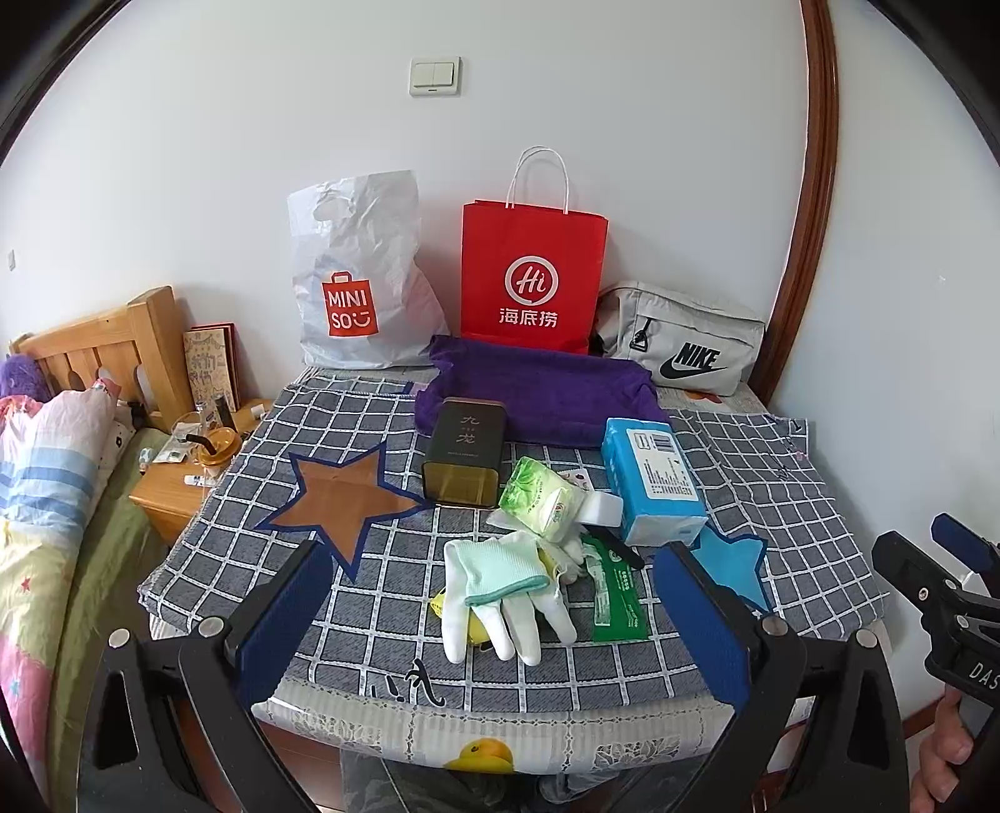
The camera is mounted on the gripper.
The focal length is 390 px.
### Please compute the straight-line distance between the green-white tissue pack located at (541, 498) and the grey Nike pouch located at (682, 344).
17.9 inches

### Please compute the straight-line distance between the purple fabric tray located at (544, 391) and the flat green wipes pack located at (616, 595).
14.1 inches

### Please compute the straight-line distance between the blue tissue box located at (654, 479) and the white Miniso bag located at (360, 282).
18.2 inches

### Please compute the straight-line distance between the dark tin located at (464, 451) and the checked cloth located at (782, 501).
18.3 inches

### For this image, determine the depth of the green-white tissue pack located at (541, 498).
13.5 inches

